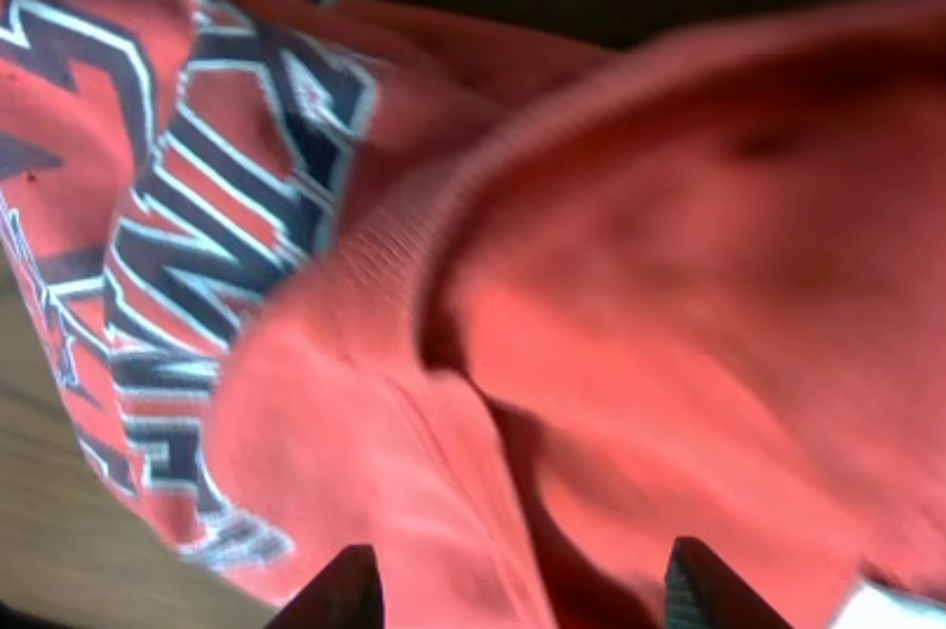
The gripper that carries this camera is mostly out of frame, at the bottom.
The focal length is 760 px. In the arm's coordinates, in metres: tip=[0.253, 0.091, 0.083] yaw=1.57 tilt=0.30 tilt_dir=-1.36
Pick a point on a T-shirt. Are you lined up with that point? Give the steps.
T-shirt: at (512, 301)
Going straight down, the gripper lands at: (587, 426)
Error right in the picture ~ -0.014 m
Error up in the picture ~ 0.021 m
Picture right, in the arm's axes = (cos(yaw), sin(yaw)) = (cos(1.57), sin(1.57)) = (0.001, 1.000)
Picture up, in the arm's axes = (-sin(yaw), cos(yaw)) = (-1.000, 0.001)
Move = error right * picture right + error up * picture up = -0.014 * (0.001, 1.000) + 0.021 * (-1.000, 0.001) = (-0.021, -0.014) m
New position = tip + move = (0.253, 0.091) + (-0.021, -0.014) = (0.232, 0.077) m
Length of the move = sqrt((-0.021)**2 + (-0.014)**2) = 0.025 m
Lined up (within 0.02 m)? 0.025 >= 0.02, so no
